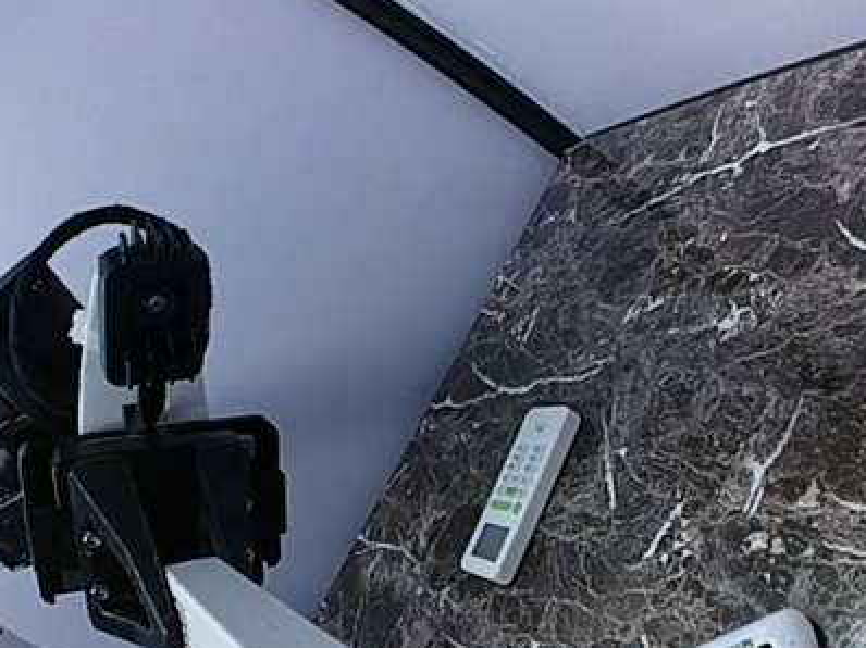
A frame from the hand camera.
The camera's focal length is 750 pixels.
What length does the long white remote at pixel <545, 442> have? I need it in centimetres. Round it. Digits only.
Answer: 14
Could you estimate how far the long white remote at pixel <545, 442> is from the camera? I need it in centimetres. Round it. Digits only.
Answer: 54
